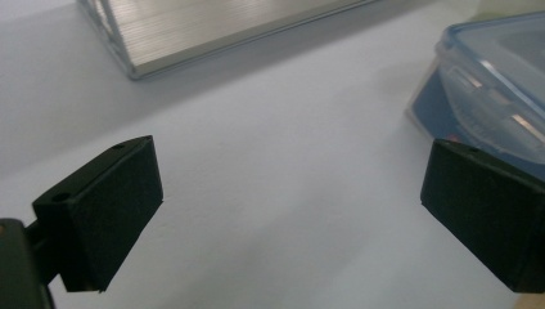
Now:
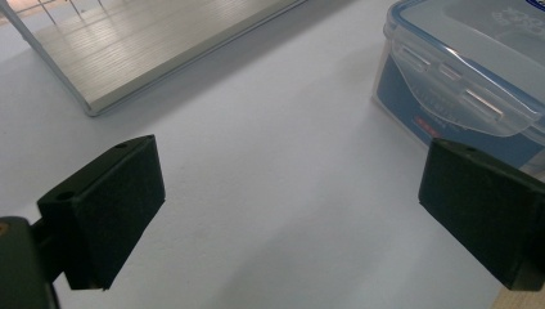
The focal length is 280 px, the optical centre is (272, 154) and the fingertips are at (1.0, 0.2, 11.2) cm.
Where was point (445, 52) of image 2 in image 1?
[499, 78]
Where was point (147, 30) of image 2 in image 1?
[195, 6]
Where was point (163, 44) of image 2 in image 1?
[212, 23]
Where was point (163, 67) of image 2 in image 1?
[210, 45]
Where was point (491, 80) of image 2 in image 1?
[542, 111]
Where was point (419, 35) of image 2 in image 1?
[474, 58]
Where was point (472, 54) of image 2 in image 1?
[523, 84]
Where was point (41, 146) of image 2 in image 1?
[80, 99]
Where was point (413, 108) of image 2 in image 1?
[448, 126]
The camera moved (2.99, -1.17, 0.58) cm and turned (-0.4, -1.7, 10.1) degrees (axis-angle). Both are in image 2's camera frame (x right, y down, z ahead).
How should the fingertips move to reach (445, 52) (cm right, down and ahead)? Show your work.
In image 1: (499, 78)
Lens distortion: small
With the camera's turn undone = (499, 78) rotated by (0.4, 1.7, -10.1) degrees = (496, 34)
Disparity in x = 496 - 445 = 51 px
Pixels from centre = 496 - 272 = 224 px
Depth = (focal length * move right - pixels from centre * move ahead) / disparity = (280 * 2.99 - 224 * 0.58) / 51 = (837.2 - 129.92) / 51 = 707.28 / 51 = 13.9 cm
Right of the camera = (x - centre x) * depth / focal length = (445 - 272) * 13.9 / 280 = 8.6 cm
Down from the camera = (y - centre y) * depth / focal length = (52 - 154) * 13.9 / 280 = -5.1 cm
Offset = (right, down, depth) - fingertips = (8.6, -5.1, 13.9) - (1.0, 0.2, 11.2) = (7.6, -5.3, 2.7) cm
If I closed now, would that point be between the fingertips? no
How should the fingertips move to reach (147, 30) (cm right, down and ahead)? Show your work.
In image 1: (195, 6)
Lens distortion: small
With the camera's turn undone = (195, 6) rotated by (0.4, 1.7, -10.1) degrees = (179, 20)
Disparity in x = 179 - 147 = 32 px
Pixels from centre = 179 - 272 = -93 px
Depth = (focal length * move right - pixels from centre * move ahead) / disparity = (280 * 2.99 - (-93) * 0.58) / 32 = (837.2 - (-53.94)) / 32 = 891.14 / 32 = 27.8 cm
Right of the camera ~ -12.6 cm
Down from the camera ~ -12.5 cm
Offset = (right, down, depth) - fingertips = (-12.6, -12.5, 27.8) - (1.0, 0.2, 11.2) = (-13.6, -12.7, 16.6) cm
If I closed now, would that point be between the fingertips? no
